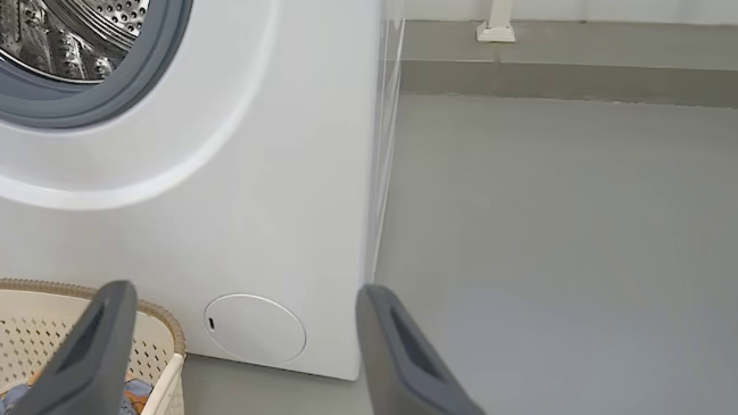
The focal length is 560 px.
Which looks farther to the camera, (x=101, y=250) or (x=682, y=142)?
(x=682, y=142)

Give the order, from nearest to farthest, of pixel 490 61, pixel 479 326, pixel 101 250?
1. pixel 101 250
2. pixel 479 326
3. pixel 490 61

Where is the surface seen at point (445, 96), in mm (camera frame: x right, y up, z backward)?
(141, 219, -1174)

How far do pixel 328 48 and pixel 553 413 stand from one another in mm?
424

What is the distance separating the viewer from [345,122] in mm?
401

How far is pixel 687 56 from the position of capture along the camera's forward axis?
3.813 ft

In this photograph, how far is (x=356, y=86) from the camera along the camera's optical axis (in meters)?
0.384

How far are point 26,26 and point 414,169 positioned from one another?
24.11 inches

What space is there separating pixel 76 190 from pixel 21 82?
111 mm

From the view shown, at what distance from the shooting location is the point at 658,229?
2.794ft

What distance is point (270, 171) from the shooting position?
1.414 feet

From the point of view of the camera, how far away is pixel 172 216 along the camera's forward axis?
0.470 metres

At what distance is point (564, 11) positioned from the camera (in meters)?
1.275

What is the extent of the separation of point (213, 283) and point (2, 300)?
8.83 inches

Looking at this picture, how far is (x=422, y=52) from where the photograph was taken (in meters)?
1.158

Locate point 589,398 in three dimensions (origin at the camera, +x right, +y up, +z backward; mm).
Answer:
(208, -186, -615)

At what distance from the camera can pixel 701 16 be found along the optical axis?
1273 mm

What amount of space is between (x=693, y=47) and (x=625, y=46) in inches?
4.61

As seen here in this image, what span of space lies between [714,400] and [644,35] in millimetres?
824

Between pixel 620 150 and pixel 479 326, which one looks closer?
pixel 479 326

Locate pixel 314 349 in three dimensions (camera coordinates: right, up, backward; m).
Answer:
(-0.053, -0.137, -0.550)

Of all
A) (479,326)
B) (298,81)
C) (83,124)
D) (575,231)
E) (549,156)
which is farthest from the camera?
(549,156)

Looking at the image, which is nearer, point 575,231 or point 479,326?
point 479,326
